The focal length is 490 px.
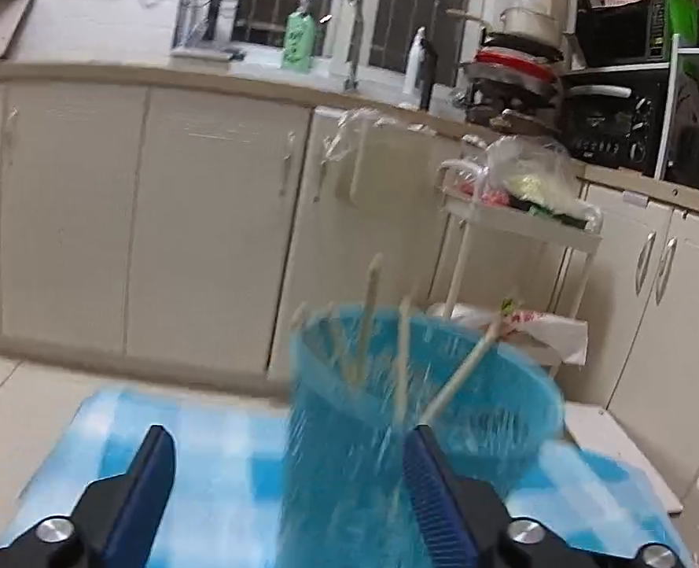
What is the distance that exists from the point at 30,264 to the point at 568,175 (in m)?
1.285

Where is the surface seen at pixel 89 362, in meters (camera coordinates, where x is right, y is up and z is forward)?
(-0.687, -0.204, 1.141)

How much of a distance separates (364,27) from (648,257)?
1.248 metres

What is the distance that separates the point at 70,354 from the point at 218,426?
0.962 m

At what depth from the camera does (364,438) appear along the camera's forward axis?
179 mm

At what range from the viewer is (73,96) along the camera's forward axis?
3.071 ft

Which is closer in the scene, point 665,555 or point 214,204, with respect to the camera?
point 665,555

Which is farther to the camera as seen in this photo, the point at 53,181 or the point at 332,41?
the point at 332,41

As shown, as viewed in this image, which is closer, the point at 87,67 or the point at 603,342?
the point at 87,67

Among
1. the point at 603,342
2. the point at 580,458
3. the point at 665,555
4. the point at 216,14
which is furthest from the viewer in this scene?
the point at 216,14

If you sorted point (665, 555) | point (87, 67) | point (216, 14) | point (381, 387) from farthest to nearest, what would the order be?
point (216, 14) > point (87, 67) > point (381, 387) > point (665, 555)

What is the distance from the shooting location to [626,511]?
379mm

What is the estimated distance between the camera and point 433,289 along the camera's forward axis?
120.4 cm

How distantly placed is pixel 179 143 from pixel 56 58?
32.52 inches

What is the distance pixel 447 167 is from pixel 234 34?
102.6 centimetres

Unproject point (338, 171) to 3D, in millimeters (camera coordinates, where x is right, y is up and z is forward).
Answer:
(-21, 248, 1046)

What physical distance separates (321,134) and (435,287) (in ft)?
1.513

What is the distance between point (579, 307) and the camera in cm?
118.8

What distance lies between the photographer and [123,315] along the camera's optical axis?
1.124 m

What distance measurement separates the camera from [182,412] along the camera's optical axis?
0.399 metres

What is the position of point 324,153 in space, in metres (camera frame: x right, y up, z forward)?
(-0.052, 0.293, 1.063)

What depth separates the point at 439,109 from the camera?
1.636 m

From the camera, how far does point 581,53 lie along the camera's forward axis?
4.538 ft
